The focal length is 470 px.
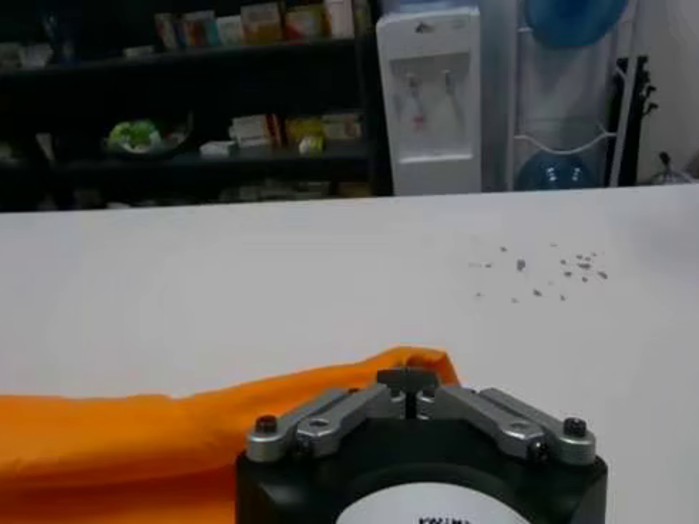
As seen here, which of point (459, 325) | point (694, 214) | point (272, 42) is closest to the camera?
point (459, 325)

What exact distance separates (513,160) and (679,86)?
62.8cm

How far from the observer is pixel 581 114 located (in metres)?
1.70

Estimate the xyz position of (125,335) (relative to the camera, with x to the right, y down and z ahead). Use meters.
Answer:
(-0.202, 0.067, 0.436)

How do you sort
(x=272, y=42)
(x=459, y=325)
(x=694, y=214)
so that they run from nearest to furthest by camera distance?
(x=459, y=325) → (x=694, y=214) → (x=272, y=42)

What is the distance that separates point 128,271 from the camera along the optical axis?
53.4 cm

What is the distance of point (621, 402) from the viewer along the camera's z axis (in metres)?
0.29

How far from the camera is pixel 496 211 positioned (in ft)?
1.68

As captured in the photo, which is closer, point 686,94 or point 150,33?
point 686,94

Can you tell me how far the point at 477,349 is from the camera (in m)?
0.35

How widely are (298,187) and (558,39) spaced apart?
116.6 cm

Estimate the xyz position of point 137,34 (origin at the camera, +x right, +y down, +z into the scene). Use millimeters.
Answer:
(-852, -917, 1939)

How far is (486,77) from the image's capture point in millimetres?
1679

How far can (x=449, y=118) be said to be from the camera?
4.850 ft

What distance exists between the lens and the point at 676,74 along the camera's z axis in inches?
60.67

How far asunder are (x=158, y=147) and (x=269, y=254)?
1.56m

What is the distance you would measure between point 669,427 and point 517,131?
5.522ft

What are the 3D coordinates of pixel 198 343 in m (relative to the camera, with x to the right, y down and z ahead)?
(-0.128, 0.070, 0.409)

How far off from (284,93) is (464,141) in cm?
81.4

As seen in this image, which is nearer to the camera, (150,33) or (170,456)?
(170,456)

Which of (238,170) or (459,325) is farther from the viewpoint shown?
(238,170)

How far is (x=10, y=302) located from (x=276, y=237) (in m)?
0.29

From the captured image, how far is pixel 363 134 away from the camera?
1.80 meters
